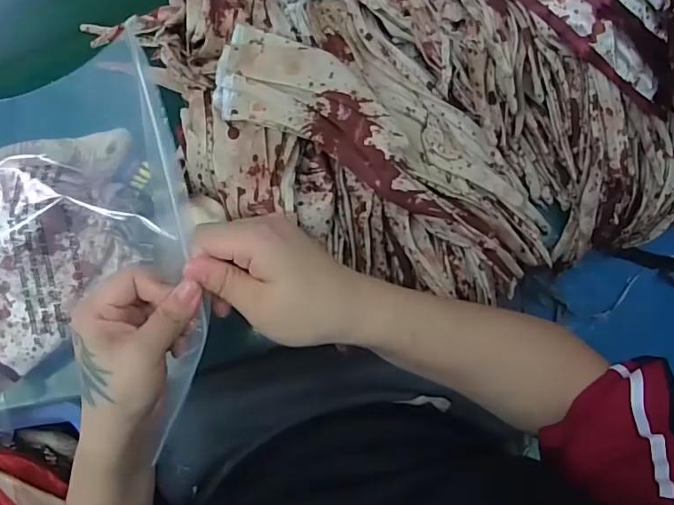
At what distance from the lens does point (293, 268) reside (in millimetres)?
325

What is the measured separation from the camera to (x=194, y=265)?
1.087ft

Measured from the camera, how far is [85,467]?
329 mm

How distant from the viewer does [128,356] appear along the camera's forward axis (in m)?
0.304

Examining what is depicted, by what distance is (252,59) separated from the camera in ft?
1.411

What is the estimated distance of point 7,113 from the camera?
40.2cm

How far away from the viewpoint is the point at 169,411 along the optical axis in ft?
1.153

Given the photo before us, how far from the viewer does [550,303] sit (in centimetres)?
123.7

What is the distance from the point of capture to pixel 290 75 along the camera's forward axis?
1.408 ft
